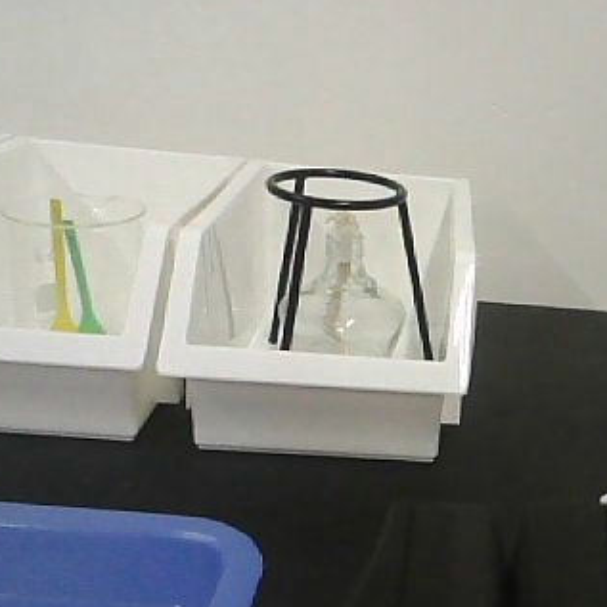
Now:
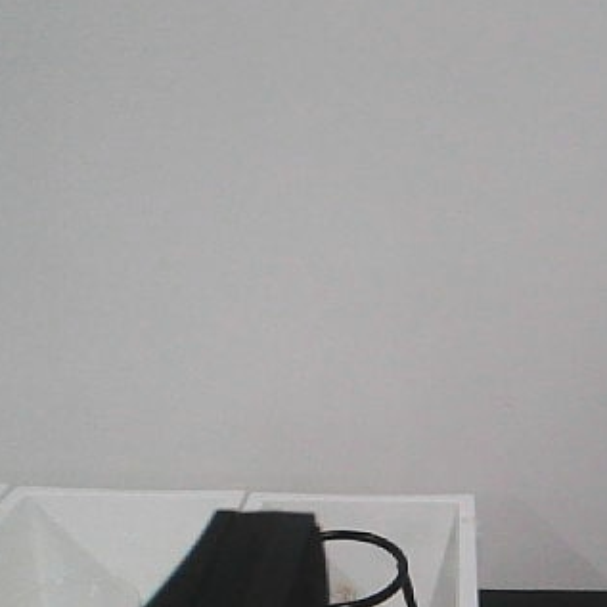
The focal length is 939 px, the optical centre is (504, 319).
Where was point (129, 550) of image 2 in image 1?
[127, 207]
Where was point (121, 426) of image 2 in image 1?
[121, 100]
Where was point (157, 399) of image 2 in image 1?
[158, 74]
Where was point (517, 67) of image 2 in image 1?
out of view
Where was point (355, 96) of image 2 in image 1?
out of view
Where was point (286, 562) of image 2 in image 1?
on the gripper
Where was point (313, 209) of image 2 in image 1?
out of view
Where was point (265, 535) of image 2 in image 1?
on the gripper
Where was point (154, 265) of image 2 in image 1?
out of view
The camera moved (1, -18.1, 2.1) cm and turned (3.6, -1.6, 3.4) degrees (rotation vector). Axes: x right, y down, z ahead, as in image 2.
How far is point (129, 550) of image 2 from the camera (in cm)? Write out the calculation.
In image 1: (127, 207)
Lens distortion: small
Corrected for the turn = (127, 207) rotated by (-3.6, 1.6, -3.4) degrees = (155, 289)
Disparity in y = 289 - 550 = -261 px
Pixels from centre = 289 - 319 = -30 px
Depth = (focal length * move down - pixels from centre * move ahead) / disparity = (939 * (-18.1) - (-30) * 2.1) / (-261) = (-16995.9 - (-63)) / (-261) = -16932.9 / (-261) = 64.9 cm
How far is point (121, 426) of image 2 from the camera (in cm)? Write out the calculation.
In image 1: (121, 100)
Lens distortion: small
Corrected for the turn = (121, 100) rotated by (-3.6, 1.6, -3.4) degrees = (145, 185)
Disparity in y = 185 - 426 = -241 px
Pixels from centre = 185 - 319 = -134 px
Depth = (focal length * move down - pixels from centre * move ahead) / disparity = (939 * (-18.1) - (-134) * 2.1) / (-241) = (-16995.9 - (-281.4)) / (-241) = -16714.5 / (-241) = 69.4 cm
